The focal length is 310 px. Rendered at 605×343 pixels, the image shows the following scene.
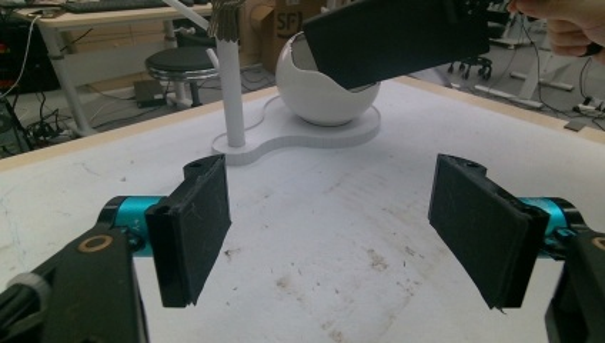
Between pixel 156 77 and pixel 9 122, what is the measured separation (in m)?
0.680

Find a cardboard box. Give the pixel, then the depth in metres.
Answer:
(286,25), 2.483 metres

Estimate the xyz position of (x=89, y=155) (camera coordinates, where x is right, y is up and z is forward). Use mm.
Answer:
(-246, 19, 354)

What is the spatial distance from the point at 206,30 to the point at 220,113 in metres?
0.187

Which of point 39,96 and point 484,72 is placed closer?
point 39,96

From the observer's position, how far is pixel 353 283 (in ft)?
0.733

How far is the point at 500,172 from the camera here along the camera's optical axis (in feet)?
1.169

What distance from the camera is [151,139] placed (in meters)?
0.388

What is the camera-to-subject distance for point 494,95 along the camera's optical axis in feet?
8.020

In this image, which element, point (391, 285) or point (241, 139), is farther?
point (241, 139)

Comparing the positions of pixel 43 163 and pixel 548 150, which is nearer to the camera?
pixel 43 163

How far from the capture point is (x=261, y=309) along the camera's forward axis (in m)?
0.204

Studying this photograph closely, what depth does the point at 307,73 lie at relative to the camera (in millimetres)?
346

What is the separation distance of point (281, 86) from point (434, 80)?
1.795 m

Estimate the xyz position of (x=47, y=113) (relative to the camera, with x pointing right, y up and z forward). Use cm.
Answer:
(-146.6, 33.4, 176.6)

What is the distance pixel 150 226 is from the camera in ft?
0.231

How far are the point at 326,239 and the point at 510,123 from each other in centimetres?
39.0

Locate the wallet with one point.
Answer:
(400, 36)

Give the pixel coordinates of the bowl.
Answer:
(326, 97)

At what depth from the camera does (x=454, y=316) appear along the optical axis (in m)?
0.205
